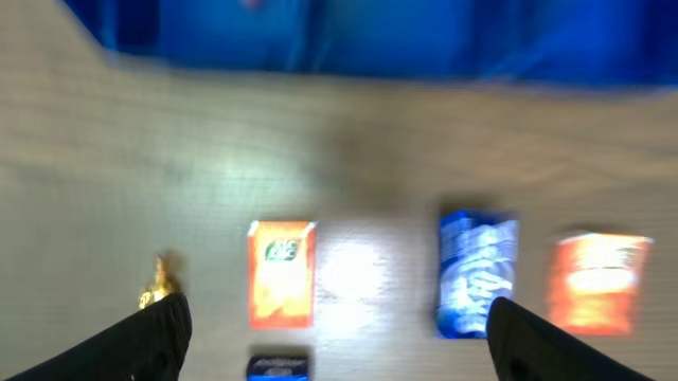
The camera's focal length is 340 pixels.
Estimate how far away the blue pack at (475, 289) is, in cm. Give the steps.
Real size ≈ 8.1 cm
Edges: (474, 339), (478, 210)
Apparent size = √((478 - 474)² + (339 - 210)²) = 129 px
Depth = focal length × real size / apparent size = 340 × 8.1 / 129 = 21.3 cm
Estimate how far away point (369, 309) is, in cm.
23.3
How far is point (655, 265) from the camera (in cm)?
24.8
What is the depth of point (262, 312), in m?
0.22
